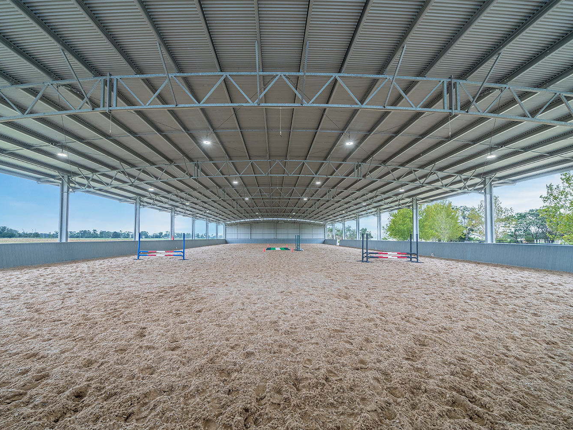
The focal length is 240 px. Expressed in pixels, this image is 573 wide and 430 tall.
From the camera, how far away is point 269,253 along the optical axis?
22886 mm

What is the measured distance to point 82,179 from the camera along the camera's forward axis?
19.3 m

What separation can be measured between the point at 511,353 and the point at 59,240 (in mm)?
22862

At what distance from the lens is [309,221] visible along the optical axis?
170 ft

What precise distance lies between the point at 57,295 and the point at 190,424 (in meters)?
6.73

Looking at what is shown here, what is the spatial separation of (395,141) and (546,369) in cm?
1209

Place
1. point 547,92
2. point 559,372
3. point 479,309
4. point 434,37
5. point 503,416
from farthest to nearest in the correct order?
point 547,92
point 434,37
point 479,309
point 559,372
point 503,416

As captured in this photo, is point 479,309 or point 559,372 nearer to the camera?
point 559,372

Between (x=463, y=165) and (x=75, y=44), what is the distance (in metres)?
20.8

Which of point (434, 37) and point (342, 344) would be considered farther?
point (434, 37)

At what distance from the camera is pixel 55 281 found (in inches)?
321

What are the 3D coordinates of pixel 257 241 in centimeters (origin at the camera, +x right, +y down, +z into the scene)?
(-653, 587, 5222)

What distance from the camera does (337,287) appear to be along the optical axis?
25.1ft

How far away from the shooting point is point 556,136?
39.5ft

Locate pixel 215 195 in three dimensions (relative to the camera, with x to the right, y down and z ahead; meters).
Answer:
(-8.24, -2.27, 27.21)

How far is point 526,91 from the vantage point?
29.6ft

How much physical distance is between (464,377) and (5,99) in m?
13.6

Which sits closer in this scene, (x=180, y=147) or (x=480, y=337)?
(x=480, y=337)

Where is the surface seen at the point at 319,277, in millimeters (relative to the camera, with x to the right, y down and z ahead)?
(1248, 2456, 9502)

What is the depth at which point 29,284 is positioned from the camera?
298 inches

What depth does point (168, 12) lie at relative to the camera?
238 inches

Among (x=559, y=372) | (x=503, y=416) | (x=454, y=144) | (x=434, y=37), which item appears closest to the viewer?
(x=503, y=416)

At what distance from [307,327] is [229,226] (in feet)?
180
